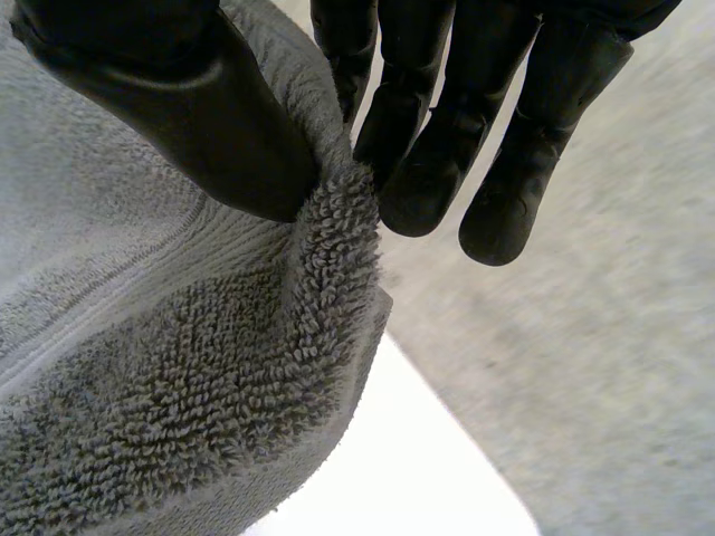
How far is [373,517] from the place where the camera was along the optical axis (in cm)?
45.3

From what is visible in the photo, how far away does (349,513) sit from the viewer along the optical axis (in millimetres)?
436

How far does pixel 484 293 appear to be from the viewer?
0.669 metres

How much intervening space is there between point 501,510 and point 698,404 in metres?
0.295

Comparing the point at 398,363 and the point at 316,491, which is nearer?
the point at 316,491

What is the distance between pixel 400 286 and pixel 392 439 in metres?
0.254

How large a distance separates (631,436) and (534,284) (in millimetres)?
241

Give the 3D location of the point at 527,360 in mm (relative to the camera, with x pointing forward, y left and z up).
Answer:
(649, -258, -142)

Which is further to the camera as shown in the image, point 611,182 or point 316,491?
point 611,182

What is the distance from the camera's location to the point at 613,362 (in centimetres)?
59.6

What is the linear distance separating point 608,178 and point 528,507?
0.501 m

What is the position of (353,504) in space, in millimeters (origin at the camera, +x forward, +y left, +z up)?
(448, 0, -246)

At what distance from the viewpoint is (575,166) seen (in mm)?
594

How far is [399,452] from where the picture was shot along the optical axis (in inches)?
21.84

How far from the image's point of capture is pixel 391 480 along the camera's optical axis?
19.99 inches

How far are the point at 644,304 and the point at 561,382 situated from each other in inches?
6.09

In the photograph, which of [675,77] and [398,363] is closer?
[675,77]

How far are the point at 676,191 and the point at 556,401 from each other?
0.323 meters

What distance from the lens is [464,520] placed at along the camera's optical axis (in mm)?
550

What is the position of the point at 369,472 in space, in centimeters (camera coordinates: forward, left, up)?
(49.2, -1.8, -23.4)

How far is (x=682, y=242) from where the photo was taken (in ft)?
1.793
